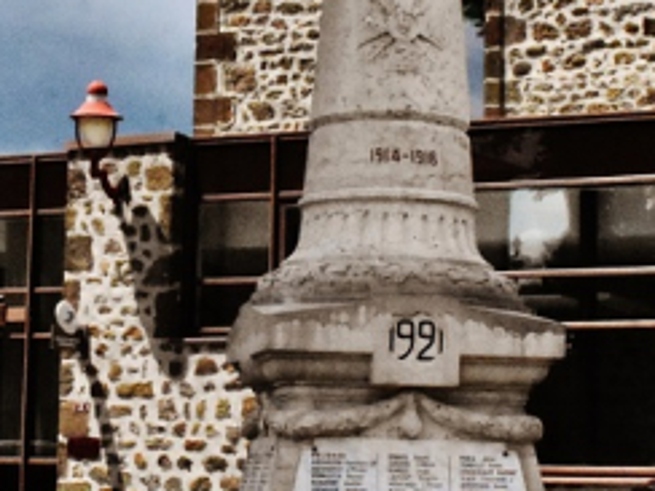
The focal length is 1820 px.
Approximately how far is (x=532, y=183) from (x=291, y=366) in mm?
8125

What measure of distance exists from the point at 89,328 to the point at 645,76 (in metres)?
5.61

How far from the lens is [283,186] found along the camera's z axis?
54.8 feet

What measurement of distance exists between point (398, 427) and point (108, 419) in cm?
896

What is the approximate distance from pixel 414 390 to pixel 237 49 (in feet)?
33.4

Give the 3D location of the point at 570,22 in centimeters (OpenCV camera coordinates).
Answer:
(224, -206, 1677)

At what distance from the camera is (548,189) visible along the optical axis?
15932 millimetres

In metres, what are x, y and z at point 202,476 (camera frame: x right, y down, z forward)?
(-1.12, 2.08, 16.45)

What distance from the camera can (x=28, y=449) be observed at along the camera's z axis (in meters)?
18.0

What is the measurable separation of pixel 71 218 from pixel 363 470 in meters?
9.49

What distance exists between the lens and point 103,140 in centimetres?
1683

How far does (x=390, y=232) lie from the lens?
864 cm

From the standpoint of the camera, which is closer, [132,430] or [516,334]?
[516,334]

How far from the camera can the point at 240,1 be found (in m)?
18.1

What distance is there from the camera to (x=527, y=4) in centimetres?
1697

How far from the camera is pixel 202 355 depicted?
16.6m

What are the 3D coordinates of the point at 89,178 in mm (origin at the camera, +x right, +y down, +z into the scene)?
(-2229, -630, 17223)

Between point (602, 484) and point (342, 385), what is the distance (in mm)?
7180

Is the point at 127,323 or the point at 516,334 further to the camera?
the point at 127,323

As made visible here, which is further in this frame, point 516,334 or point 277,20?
point 277,20

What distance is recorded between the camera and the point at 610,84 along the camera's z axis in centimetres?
1650
